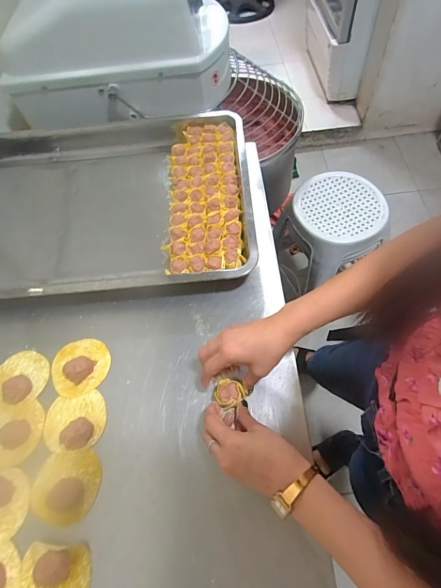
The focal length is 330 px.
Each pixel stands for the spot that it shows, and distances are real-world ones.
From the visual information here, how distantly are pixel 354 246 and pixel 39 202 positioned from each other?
2.640 feet

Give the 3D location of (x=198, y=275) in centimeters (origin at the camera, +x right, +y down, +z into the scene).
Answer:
(-3.2, -2.9, 49.6)

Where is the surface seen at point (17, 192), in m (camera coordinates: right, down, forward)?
(-0.445, -0.227, 0.733)

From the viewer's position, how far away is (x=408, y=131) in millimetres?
1658

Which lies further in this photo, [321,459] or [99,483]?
[321,459]

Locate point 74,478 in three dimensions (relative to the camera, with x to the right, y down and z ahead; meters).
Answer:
(-0.181, 0.227, 0.435)

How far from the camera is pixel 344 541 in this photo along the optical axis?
0.998 ft

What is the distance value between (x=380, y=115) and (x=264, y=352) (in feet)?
5.603

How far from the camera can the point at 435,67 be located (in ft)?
4.663

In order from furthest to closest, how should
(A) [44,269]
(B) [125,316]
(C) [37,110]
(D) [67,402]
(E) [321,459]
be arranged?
(E) [321,459]
(C) [37,110]
(A) [44,269]
(B) [125,316]
(D) [67,402]

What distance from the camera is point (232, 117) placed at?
64.5 cm

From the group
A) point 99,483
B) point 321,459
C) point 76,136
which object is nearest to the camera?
point 99,483

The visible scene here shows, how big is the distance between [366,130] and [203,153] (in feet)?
4.640

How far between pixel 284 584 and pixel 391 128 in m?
1.927

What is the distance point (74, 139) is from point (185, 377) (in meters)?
0.557

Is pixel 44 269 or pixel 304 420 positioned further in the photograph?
pixel 44 269

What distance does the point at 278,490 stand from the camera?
0.348 m

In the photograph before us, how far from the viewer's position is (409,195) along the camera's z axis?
1.528m

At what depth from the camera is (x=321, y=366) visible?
757mm

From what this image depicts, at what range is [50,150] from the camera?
70.3cm

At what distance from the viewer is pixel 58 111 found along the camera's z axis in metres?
0.765

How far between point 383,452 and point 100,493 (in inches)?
13.23

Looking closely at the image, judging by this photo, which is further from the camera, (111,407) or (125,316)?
(125,316)
